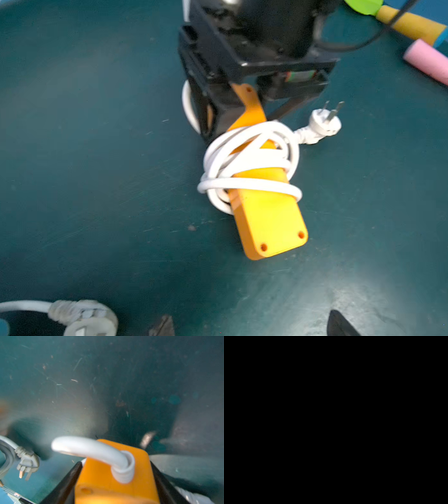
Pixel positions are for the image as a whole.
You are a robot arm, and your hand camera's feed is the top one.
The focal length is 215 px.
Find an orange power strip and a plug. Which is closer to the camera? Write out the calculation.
Orange power strip: pixel (269, 218), depth: about 17.6 cm
Plug: pixel (323, 124), depth: about 23.0 cm
Depths: 17.6 < 23.0
Closer: orange power strip
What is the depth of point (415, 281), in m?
0.216
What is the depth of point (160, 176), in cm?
23.2
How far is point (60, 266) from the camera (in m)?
0.199
